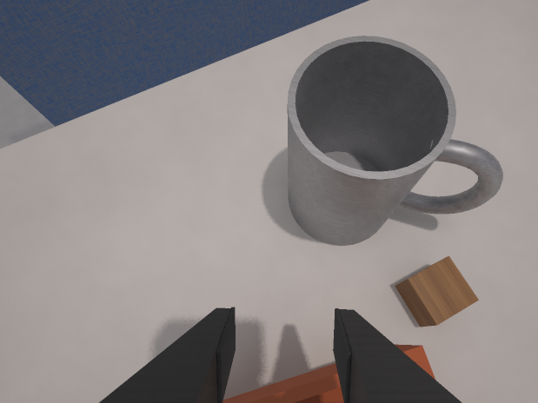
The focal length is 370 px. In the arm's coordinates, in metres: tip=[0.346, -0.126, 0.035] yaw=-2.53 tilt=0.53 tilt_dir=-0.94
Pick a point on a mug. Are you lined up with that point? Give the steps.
Mug: pixel (373, 129)
Where the gripper would land: (286, 334)
Error right in the image ≈ 0.047 m
Error up in the image ≈ 0.109 m
Image right, in the arm's axes = (cos(yaw), sin(yaw)) = (cos(-2.53), sin(-2.53)) = (-0.819, -0.574)
Image up, in the arm's axes = (-sin(yaw), cos(yaw)) = (0.574, -0.819)
Move = error right × image right + error up × image up = 0.047 × (-0.819, -0.574) + 0.109 × (0.574, -0.819) = (0.024, -0.116) m
New position = tip + move = (0.346, -0.126) + (0.024, -0.116) = (0.370, -0.242) m
Distance to move = √(0.024² + (-0.116)²) = 0.118 m
Lined up (within 0.02 m)? 0.118 ≥ 0.02, so no
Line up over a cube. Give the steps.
Cube: pixel (436, 293)
Where the gripper would land: (286, 334)
Error right in the image ≈ 0.078 m
Error up in the image ≈ 0.020 m
Image right, in the arm's axes = (cos(yaw), sin(yaw)) = (cos(-2.53), sin(-2.53)) = (-0.819, -0.574)
Image up, in the arm's axes = (-sin(yaw), cos(yaw)) = (0.574, -0.819)
Move = error right × image right + error up × image up = 0.078 × (-0.819, -0.574) + 0.020 × (0.574, -0.819) = (-0.052, -0.061) m
New position = tip + move = (0.346, -0.126) + (-0.052, -0.061) = (0.294, -0.187) m
Distance to move = √((-0.052)² + (-0.061)²) = 0.080 m
Lined up to begin with (within 0.02 m)? 0.080 ≥ 0.02, so no
